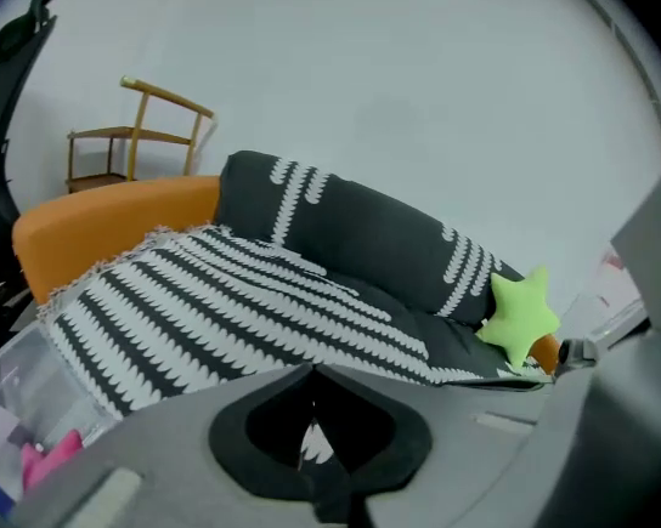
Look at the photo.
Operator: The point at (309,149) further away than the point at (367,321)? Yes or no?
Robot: yes
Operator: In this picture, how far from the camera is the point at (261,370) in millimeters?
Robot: around 222 millimetres
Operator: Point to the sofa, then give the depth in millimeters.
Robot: (373,240), 560 millimetres
